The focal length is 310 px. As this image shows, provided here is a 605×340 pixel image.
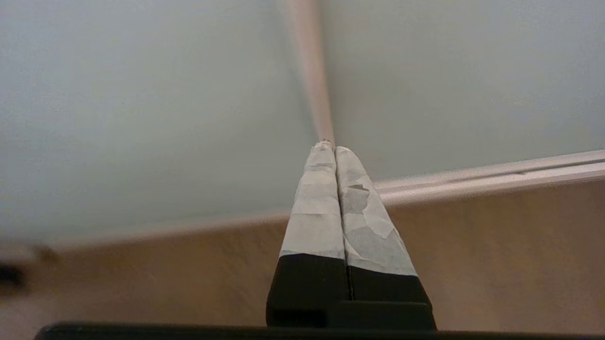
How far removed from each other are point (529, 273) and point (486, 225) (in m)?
0.142

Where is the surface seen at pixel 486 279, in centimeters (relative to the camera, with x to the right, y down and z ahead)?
(44.9, 26.5, 74.1)

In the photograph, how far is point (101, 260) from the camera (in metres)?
0.864

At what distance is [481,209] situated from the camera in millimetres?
793

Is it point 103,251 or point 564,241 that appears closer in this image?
point 564,241

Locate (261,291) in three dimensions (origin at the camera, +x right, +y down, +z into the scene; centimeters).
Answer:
(-10.8, 31.1, 78.8)

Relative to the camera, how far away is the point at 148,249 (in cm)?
86.0

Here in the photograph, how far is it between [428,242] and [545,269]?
27.7cm

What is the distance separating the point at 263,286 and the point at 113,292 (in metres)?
0.421

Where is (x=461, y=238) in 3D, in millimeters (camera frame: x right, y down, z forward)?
(406, 173, 777)

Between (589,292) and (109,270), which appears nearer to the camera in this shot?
(589,292)

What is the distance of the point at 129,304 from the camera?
32.08 inches

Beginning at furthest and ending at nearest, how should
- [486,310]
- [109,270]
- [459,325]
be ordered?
[109,270]
[486,310]
[459,325]

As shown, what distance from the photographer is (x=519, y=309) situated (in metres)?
0.713

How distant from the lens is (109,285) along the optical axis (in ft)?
2.746

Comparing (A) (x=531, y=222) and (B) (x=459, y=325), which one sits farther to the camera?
(A) (x=531, y=222)

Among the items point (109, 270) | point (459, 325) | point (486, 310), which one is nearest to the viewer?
point (459, 325)

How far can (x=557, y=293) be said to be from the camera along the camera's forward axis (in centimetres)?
71.8

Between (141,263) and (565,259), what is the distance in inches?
43.34

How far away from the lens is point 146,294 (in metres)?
0.818

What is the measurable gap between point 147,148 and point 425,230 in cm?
69.9

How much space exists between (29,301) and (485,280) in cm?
122.1

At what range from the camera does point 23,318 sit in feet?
2.734
